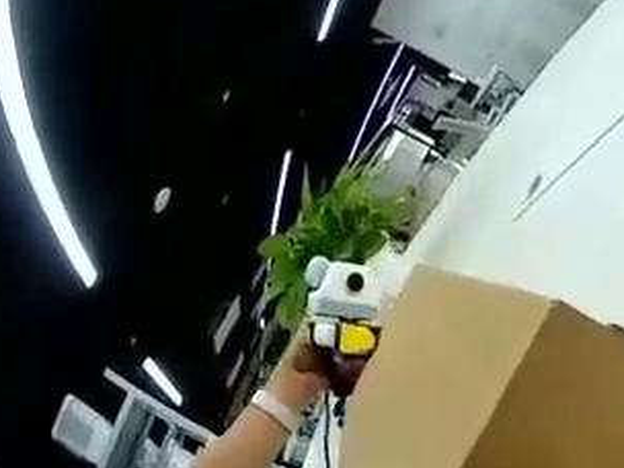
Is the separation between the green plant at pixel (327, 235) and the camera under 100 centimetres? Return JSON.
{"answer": true}
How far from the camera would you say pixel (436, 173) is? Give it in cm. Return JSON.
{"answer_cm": 213.2}
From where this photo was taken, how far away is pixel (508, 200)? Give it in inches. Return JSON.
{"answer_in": 22.1}
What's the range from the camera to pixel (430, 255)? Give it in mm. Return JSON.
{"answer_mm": 958}
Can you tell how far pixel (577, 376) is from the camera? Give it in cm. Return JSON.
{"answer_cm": 8.6}
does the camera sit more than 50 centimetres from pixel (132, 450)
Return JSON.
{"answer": true}
